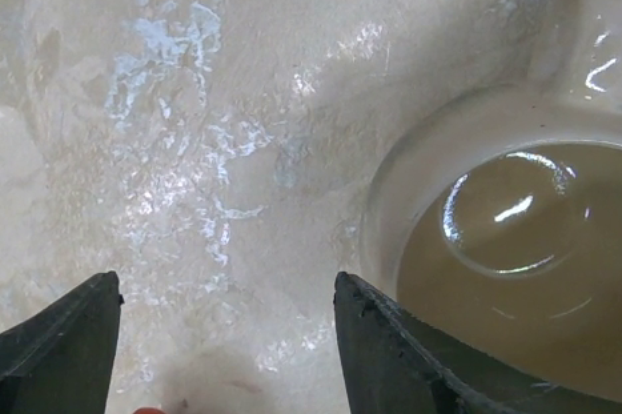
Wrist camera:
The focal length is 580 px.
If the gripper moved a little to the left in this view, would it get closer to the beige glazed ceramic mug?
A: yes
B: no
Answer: B
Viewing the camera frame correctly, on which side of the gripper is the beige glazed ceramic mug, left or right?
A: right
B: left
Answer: A
